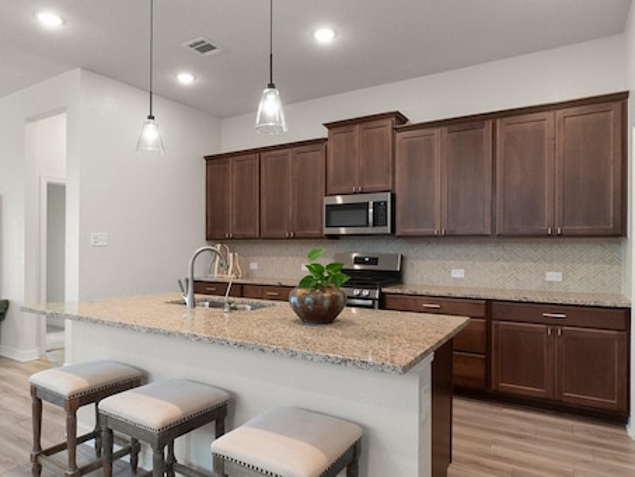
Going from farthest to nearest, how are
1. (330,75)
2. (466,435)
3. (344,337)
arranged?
(330,75), (466,435), (344,337)

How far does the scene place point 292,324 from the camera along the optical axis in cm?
204

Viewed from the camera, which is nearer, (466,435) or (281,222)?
(466,435)

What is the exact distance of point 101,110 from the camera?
14.0 ft

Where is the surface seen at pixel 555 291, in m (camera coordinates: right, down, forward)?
(1.99, 0.44, 3.68)

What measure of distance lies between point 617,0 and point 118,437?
4260mm

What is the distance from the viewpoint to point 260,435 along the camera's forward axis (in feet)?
5.01

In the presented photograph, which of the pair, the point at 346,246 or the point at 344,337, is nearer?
the point at 344,337

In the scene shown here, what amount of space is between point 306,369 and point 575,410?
7.93 ft

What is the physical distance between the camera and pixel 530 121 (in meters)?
3.54

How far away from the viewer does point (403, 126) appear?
4.09 m

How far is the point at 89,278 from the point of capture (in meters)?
4.13

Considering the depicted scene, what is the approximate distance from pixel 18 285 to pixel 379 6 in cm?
461

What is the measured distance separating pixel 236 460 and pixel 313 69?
142 inches

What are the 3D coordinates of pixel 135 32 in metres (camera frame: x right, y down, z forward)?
(-1.43, -1.61, 3.48)

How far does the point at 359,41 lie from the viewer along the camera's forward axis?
3.62m

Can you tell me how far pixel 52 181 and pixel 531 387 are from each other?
5473 millimetres

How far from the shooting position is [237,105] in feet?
17.3

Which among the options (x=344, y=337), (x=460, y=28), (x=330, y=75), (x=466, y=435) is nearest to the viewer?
(x=344, y=337)

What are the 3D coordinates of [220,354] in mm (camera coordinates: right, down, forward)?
(-468, 561, 2106)

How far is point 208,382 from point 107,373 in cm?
55

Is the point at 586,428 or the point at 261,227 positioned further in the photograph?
the point at 261,227

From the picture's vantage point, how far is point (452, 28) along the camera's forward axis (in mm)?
3403
